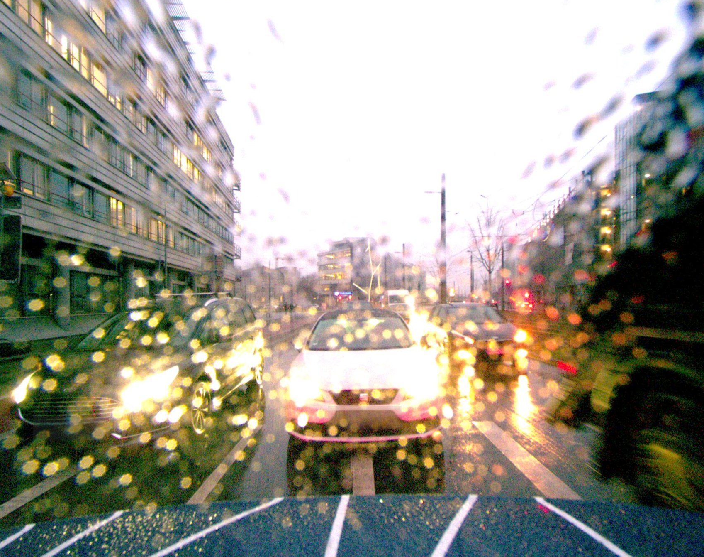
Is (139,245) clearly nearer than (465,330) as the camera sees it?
No

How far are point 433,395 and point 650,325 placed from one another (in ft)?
6.99

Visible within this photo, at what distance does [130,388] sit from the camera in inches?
146

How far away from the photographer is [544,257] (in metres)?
38.9

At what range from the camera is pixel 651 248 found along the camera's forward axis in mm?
2259

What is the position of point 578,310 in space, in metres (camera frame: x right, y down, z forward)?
(1.68, 0.24, 2.84)

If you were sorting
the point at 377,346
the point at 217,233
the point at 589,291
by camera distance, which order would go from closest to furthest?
the point at 589,291
the point at 377,346
the point at 217,233

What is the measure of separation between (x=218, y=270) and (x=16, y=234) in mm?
17549

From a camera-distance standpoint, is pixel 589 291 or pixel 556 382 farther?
pixel 556 382

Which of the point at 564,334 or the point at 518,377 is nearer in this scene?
the point at 564,334

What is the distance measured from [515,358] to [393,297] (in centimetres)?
2267

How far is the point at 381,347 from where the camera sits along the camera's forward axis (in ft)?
18.4

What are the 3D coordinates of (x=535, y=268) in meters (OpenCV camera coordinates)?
(18.81, -0.85, 39.46)

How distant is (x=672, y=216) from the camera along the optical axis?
6.79 ft

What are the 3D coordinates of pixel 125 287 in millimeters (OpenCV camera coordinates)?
(-13700, 592, 22521)

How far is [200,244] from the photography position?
35.1 metres

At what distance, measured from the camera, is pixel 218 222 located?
41232 mm

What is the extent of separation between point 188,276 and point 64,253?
17.8 m

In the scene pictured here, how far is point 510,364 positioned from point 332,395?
5.94 meters

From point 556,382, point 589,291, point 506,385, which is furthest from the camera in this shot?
point 506,385

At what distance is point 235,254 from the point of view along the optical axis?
48926 millimetres

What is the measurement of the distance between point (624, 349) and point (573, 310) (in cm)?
54

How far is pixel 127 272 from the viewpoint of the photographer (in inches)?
889
